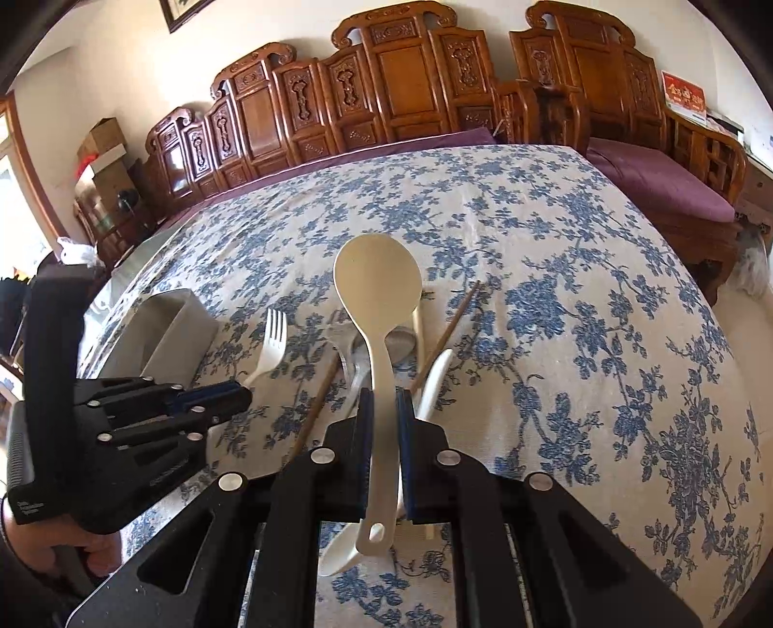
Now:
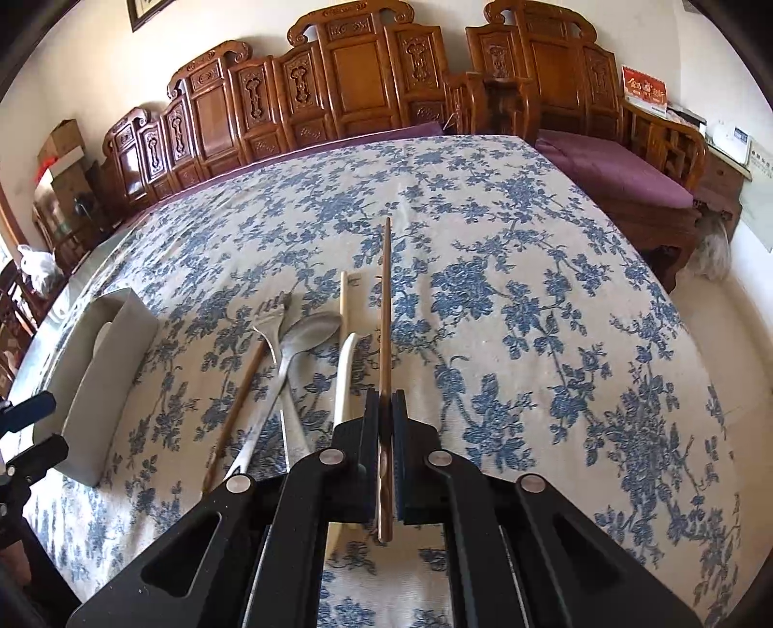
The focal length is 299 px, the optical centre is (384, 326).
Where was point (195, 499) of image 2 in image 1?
hidden
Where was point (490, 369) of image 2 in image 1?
[563, 388]
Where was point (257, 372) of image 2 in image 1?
[333, 382]
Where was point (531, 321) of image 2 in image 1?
[599, 343]
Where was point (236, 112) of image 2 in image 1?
[282, 113]
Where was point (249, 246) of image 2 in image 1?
[314, 251]
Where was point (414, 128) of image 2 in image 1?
[464, 134]
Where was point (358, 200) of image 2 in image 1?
[424, 209]
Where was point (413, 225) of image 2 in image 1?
[483, 239]
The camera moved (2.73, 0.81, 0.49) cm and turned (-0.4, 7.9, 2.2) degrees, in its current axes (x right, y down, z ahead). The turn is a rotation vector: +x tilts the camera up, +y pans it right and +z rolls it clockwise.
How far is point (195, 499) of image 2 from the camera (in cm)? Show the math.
In image 1: hidden, so can't triangulate
Depth ≈ 13.8 cm
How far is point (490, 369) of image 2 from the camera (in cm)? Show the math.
In image 1: (563, 388)
Lens distortion: too large to triangulate
Depth ≈ 17.2 cm
